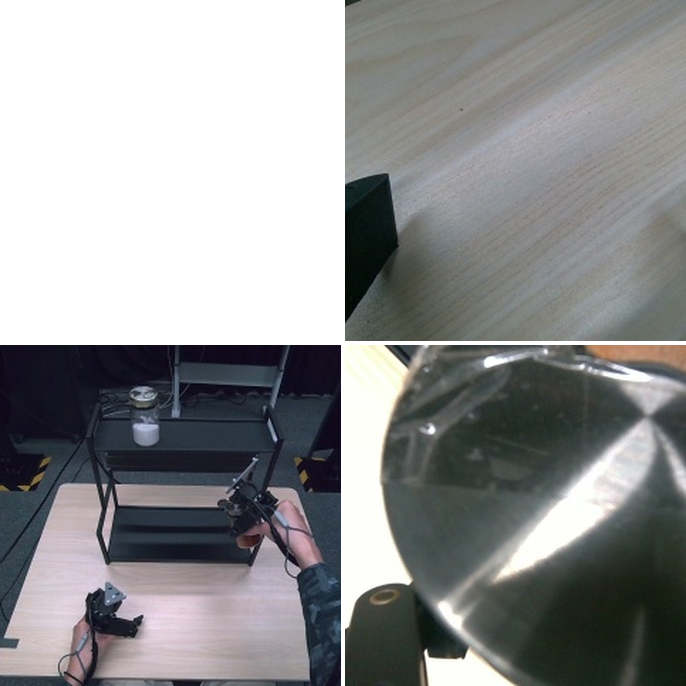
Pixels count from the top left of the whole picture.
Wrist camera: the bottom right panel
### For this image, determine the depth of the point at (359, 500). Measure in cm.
37.6

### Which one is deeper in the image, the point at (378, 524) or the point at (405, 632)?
point at (378, 524)

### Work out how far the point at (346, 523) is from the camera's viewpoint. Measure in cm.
37.5

